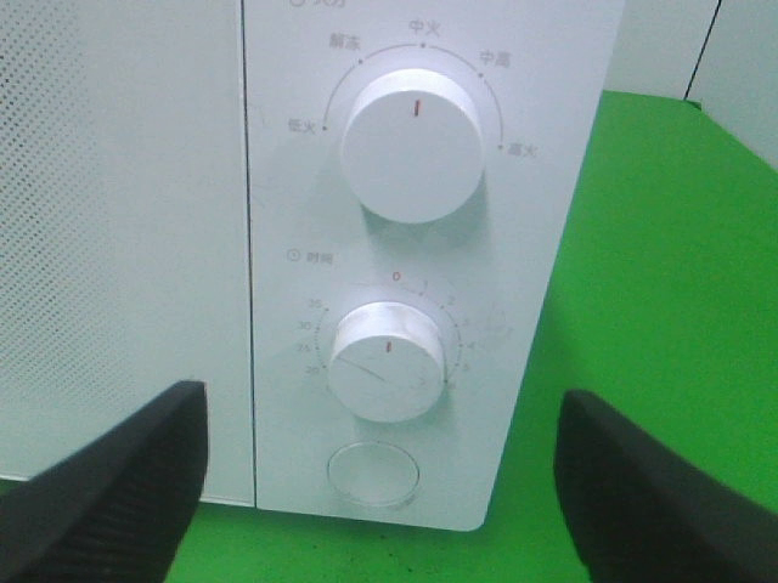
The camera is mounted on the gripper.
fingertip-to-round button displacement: 0.1 inches left, 3.4 inches down and 3.6 inches forward
